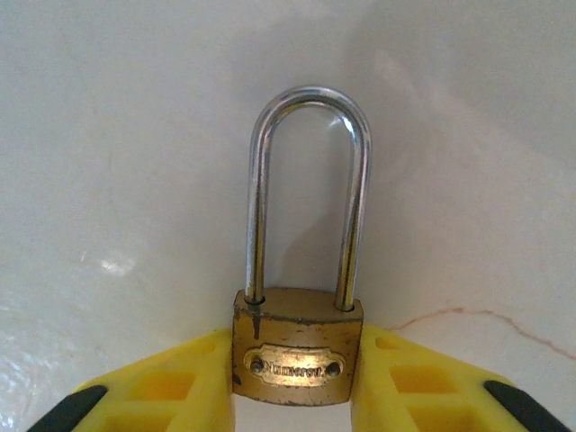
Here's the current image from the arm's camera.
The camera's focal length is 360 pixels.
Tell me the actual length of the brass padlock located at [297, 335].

Approx. 7.0 cm

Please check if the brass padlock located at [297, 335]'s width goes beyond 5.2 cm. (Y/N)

N

